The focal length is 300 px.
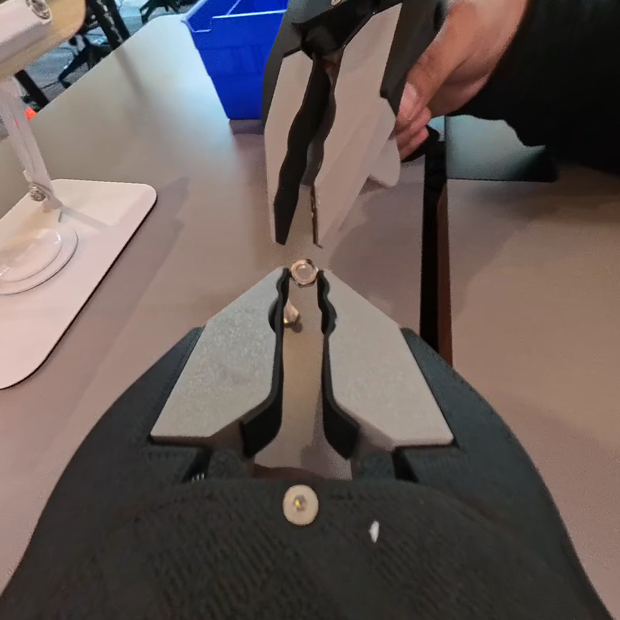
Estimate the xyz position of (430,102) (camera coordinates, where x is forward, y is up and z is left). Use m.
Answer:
(0.200, 0.144, -0.083)

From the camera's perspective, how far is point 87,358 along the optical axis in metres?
0.221

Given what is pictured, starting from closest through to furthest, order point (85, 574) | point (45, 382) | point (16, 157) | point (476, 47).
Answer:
point (85, 574), point (476, 47), point (45, 382), point (16, 157)

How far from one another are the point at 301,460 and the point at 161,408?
0.414ft

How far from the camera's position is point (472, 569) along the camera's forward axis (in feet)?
0.149

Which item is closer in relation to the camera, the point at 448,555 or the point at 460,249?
the point at 448,555

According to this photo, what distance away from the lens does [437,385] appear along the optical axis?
7.8 centimetres

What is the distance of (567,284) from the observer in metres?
0.214

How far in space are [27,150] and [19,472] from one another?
261 mm

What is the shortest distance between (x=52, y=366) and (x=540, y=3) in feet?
1.326

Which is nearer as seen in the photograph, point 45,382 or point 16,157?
point 45,382

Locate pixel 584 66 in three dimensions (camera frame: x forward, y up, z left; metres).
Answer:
(0.197, 0.165, -0.185)

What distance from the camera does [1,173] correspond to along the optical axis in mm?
364

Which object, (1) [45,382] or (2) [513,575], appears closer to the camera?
(2) [513,575]

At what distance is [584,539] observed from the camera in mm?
148

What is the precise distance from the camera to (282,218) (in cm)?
14.9

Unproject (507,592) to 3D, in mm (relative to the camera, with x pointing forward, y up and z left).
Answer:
(43, -39, -27)

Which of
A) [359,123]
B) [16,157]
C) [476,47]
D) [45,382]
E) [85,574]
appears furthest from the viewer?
[16,157]

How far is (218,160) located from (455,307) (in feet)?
0.966

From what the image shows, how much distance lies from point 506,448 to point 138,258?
0.966 ft

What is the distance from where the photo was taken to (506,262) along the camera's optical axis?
0.228m

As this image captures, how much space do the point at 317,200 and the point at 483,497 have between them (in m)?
0.115

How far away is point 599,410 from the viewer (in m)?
0.174
